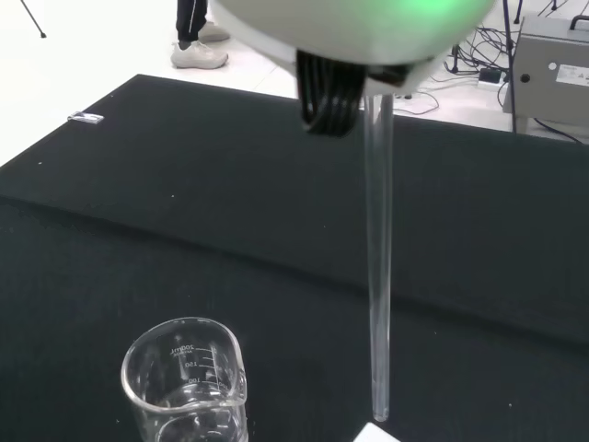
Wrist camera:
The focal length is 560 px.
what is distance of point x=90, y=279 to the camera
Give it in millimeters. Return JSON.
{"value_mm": 522}
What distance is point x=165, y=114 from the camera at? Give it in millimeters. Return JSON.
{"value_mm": 780}
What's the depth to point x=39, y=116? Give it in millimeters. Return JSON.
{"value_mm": 2292}
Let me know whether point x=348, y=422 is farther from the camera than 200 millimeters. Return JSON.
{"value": true}
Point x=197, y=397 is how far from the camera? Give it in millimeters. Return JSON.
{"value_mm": 386}
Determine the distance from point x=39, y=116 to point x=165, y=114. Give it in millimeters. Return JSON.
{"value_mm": 1762}
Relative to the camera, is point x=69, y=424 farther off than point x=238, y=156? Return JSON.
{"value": false}
